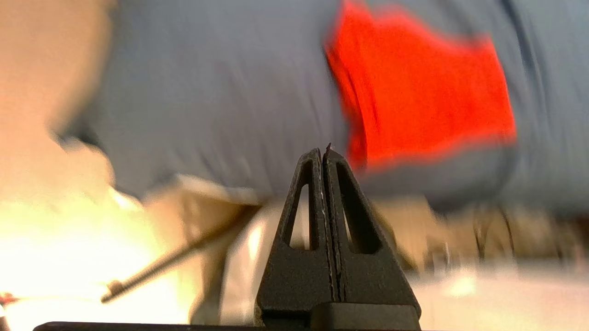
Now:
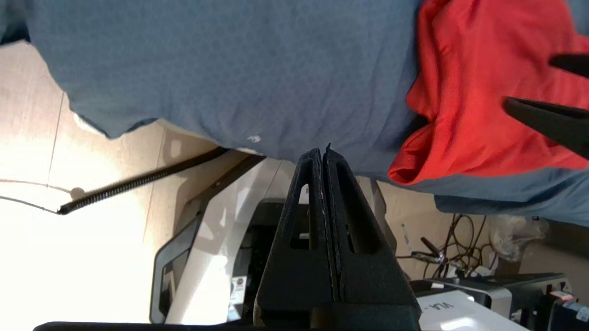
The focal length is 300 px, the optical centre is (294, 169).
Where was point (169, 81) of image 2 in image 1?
[175, 129]
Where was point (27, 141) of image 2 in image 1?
[73, 247]
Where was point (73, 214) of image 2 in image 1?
[114, 304]
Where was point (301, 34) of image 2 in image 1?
[251, 81]
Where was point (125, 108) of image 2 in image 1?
[149, 161]
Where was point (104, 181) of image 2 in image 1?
[138, 270]
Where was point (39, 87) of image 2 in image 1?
[81, 200]
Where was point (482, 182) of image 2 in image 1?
[440, 164]
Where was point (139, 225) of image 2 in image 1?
[173, 307]
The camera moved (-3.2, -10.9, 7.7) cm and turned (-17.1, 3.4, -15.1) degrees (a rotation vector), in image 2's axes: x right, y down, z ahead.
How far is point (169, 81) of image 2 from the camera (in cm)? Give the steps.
In image 1: (175, 129)
Lens distortion: small
Without the rotation = (175, 129) rotated by (17.1, -3.4, 15.1) degrees = (169, -8)
Shift in y = -8 - 81 = -89 px
Pixels from centre = -8 - 169 = -177 px
Depth = (focal length · move down - pixels from centre · move ahead) / shift = (300 · (-10.9) - (-177) · 7.7) / (-89) = (-3270 - (-1362.9)) / (-89) = -1907.1 / (-89) = 21.4 cm
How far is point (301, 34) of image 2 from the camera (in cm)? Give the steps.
In image 1: (251, 81)
Lens distortion: small
Without the rotation = (251, 81) rotated by (17.1, -3.4, 15.1) degrees = (266, -42)
Shift in y = -42 - 34 = -76 px
Pixels from centre = -42 - 169 = -211 px
Depth = (focal length · move down - pixels from centre · move ahead) / shift = (300 · (-10.9) - (-211) · 7.7) / (-76) = (-3270 - (-1624.7)) / (-76) = -1645.3 / (-76) = 21.6 cm
